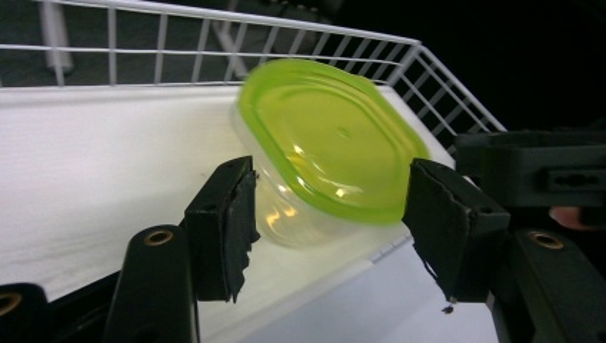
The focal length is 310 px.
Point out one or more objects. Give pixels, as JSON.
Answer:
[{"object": "green lid", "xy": [332, 139]}, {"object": "white wire-walled tray", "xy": [92, 150]}]

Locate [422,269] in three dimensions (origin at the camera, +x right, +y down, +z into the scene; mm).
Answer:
(183, 150, 475)

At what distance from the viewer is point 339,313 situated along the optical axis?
377 mm

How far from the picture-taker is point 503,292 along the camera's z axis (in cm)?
7.2

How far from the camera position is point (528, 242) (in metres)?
0.07

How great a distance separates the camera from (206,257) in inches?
3.00

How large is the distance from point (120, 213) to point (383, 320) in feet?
1.11

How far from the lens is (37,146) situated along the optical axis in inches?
12.69

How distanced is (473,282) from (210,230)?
67mm

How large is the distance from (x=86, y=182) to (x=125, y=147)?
5.9cm

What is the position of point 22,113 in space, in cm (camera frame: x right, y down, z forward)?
(-30.5, -6.3, 33.4)

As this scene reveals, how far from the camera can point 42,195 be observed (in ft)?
0.98

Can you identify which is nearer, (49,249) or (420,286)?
(49,249)

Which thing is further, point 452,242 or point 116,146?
point 116,146

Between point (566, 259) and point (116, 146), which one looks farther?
point (116, 146)

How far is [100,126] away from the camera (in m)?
0.37

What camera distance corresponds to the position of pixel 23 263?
0.861ft

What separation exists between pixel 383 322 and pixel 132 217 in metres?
0.33
